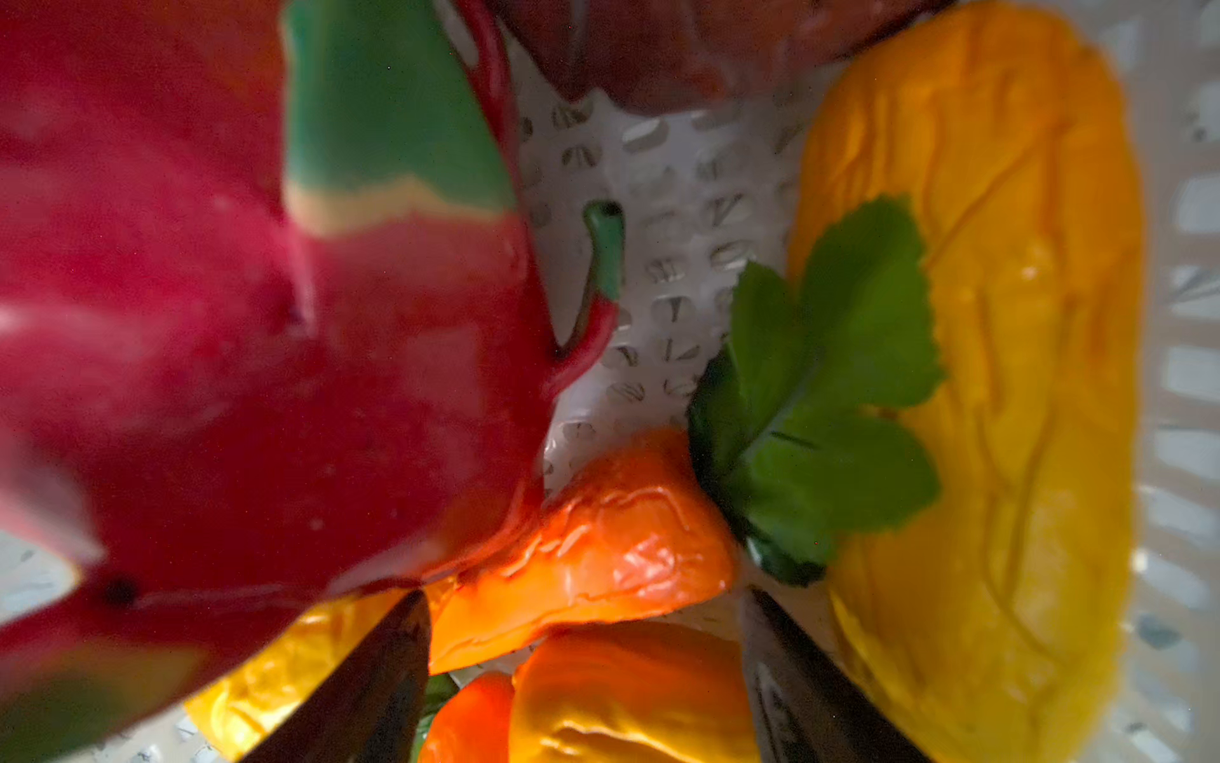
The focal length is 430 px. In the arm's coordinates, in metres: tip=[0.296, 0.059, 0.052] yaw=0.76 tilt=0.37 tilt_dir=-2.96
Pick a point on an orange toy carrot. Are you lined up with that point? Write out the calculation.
Orange toy carrot: at (580, 549)
Spot straight below the gripper: (588, 603)
Gap right in the image ≈ -0.002 m
Gap up in the image ≈ 0.011 m
Image right, in the arm's axes = (cos(yaw), sin(yaw)) = (cos(0.76), sin(0.76)) = (0.725, 0.689)
Image up, in the arm's axes = (-sin(yaw), cos(yaw)) = (-0.689, 0.725)
Move = gap right × image right + gap up × image up = -0.002 × (0.725, 0.689) + 0.011 × (-0.689, 0.725) = (-0.009, 0.007) m
New position = tip + move = (0.296, 0.059) + (-0.009, 0.007) = (0.287, 0.066) m
Length of the move = √((-0.009)² + 0.007²) = 0.011 m
Lined up (within 0.02 m)? 0.011 < 0.02, so yes
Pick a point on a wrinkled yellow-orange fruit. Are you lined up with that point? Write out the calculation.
Wrinkled yellow-orange fruit: at (634, 694)
Spot straight below the gripper: (588, 603)
Gap right in the image ≈ 0.011 m
Gap up in the image ≈ -0.022 m
Image right, in the arm's axes = (cos(yaw), sin(yaw)) = (cos(0.76), sin(0.76)) = (0.725, 0.689)
Image up, in the arm's axes = (-sin(yaw), cos(yaw)) = (-0.689, 0.725)
Move = gap right × image right + gap up × image up = 0.011 × (0.725, 0.689) + (-0.022) × (-0.689, 0.725) = (0.023, -0.008) m
New position = tip + move = (0.296, 0.059) + (0.023, -0.008) = (0.319, 0.051) m
Length of the move = √(0.023² + (-0.008)²) = 0.024 m
Lined up (within 0.02 m)? 0.024 ≥ 0.02, so no
